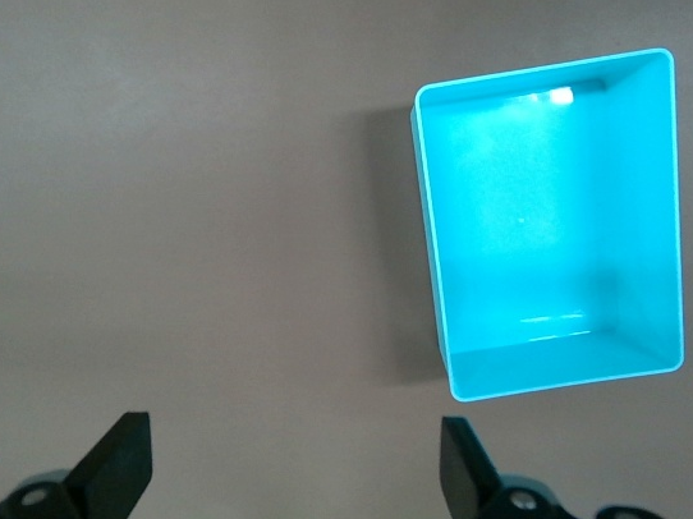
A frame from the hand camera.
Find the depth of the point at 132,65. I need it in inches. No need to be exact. 21 in
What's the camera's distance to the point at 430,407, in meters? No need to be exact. 0.63 m
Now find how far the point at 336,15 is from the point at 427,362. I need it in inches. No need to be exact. 17 in
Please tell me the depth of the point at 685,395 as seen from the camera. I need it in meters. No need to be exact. 0.63 m
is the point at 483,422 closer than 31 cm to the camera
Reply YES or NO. NO
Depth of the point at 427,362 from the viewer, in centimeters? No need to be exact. 62 cm
